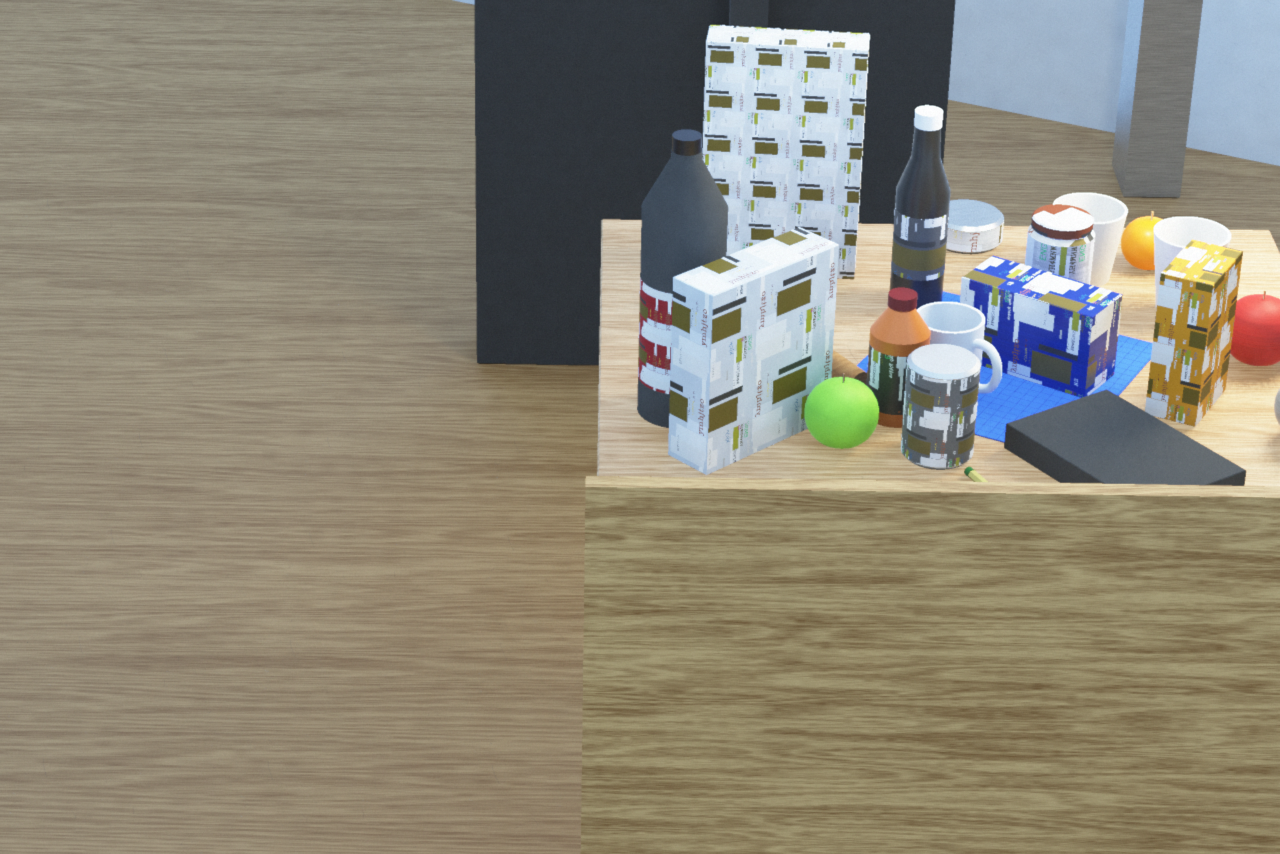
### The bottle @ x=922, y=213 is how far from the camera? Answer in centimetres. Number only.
329

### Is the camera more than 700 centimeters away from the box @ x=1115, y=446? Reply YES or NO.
NO

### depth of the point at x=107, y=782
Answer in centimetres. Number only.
388

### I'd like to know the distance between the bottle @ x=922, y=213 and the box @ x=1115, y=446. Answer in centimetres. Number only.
40

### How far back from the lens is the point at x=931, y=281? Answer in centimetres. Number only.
333

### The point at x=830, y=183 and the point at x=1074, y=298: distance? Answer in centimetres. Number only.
35

